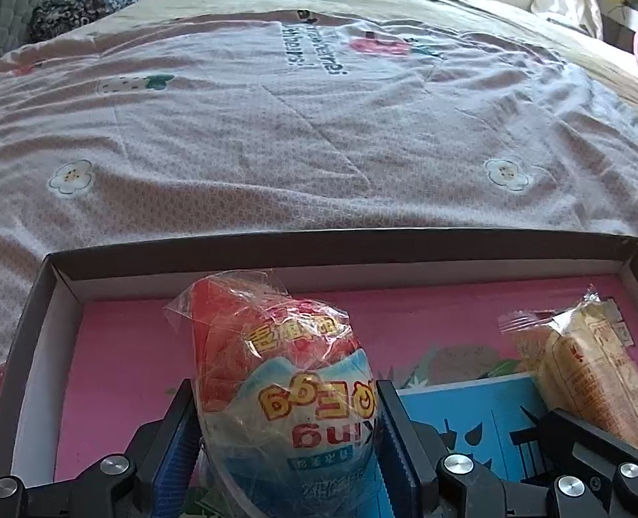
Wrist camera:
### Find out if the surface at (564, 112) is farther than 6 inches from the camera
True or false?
True

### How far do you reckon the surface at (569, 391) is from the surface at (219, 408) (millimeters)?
124 millimeters

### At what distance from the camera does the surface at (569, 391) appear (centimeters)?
11.9 centimeters

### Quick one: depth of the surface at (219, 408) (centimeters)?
8.8 centimeters

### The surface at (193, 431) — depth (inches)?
3.7 inches

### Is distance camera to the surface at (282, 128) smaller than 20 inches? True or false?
True

